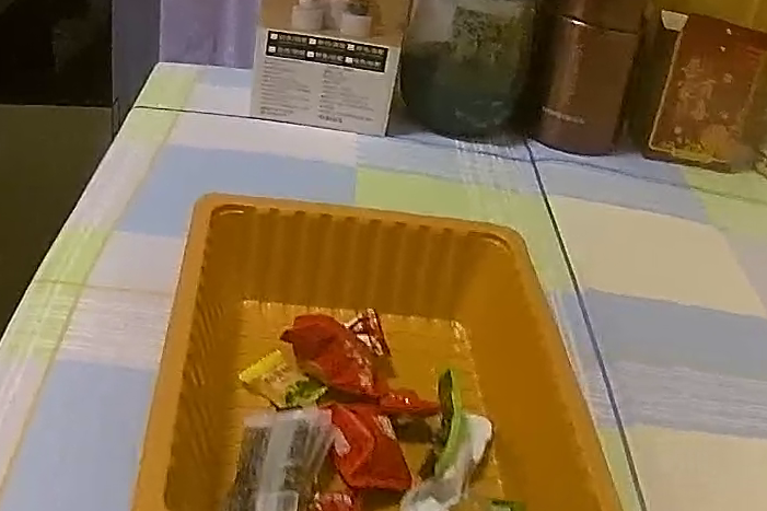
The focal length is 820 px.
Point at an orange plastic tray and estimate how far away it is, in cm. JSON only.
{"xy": [458, 297], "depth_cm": 54.4}
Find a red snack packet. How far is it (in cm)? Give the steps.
Location: (368, 454)
Edge pixels: (348, 405), (381, 489)
Span in pixels = √((381 − 348)² + (489 − 405)²) = 90 px
True span ≈ 4.7 cm
Depth = focal length × true span ÷ span in pixels = 820 × 4.7 ÷ 90 = 42.8 cm
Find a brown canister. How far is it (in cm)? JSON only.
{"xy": [599, 0], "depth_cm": 69.3}
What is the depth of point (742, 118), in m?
0.757
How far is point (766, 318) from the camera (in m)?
0.600
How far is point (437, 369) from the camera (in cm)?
51.4
